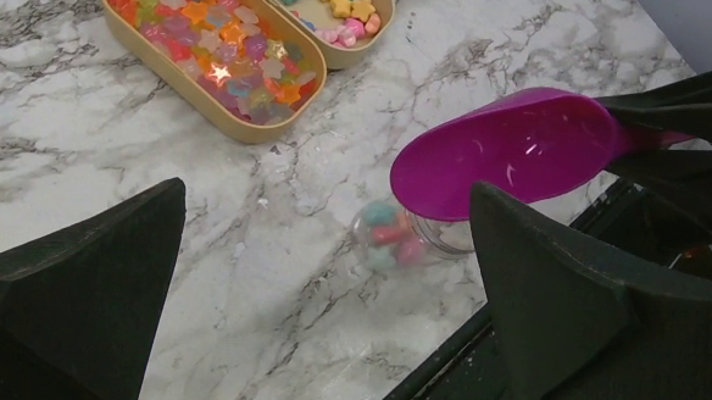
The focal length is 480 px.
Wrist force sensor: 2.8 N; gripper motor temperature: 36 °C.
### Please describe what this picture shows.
A purple scoop is held above a marble-patterned surface, near a small clear container of colourful pieces and two tan containers holding small colourful items, with dark gripper fingers at the edges.

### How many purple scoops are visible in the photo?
One scoop.

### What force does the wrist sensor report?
The wrist sensor reports a force of 2.8 N.

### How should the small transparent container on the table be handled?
Grip it gently and keep it steady so that the colourful pieces inside do not spill.

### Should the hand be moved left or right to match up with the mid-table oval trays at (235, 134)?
left

